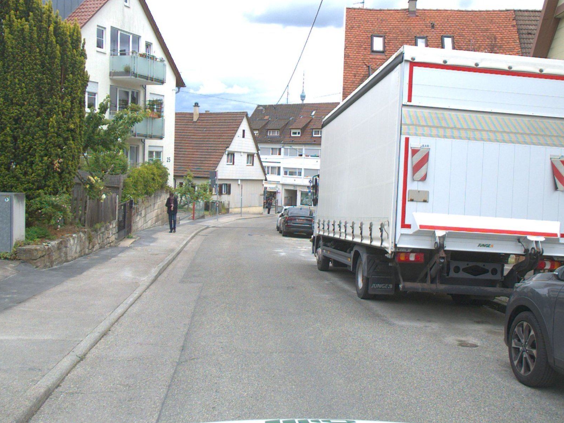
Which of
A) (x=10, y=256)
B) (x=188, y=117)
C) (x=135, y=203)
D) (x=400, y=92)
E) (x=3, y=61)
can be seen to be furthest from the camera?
(x=188, y=117)

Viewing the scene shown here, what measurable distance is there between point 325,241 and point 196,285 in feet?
12.7

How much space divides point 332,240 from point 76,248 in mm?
5988

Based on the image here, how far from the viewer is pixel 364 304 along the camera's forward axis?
9.23m

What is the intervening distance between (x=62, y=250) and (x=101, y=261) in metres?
1.40

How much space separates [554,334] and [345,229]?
609 cm

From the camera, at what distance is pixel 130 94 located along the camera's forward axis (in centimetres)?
3001

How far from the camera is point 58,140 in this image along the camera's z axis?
12.2 m

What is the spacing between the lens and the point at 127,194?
73.0ft

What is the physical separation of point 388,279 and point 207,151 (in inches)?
1974

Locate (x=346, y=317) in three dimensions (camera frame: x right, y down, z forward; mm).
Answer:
(904, 1420, 8068)

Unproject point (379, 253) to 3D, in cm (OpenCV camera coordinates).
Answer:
(162, 67, 951)

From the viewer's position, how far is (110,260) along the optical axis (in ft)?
44.8

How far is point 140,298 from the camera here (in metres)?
9.24

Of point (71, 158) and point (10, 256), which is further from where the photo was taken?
point (71, 158)

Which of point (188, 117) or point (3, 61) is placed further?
point (188, 117)

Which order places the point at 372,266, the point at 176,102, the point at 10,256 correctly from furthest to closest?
the point at 176,102 → the point at 10,256 → the point at 372,266

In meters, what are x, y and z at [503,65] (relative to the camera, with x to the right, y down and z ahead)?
(3.15, -1.97, 8.13)

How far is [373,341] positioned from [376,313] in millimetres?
1852

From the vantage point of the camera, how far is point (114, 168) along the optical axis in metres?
18.5

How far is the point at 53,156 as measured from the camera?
12274 mm

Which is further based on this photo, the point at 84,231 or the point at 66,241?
the point at 84,231

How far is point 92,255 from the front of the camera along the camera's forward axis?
1464cm
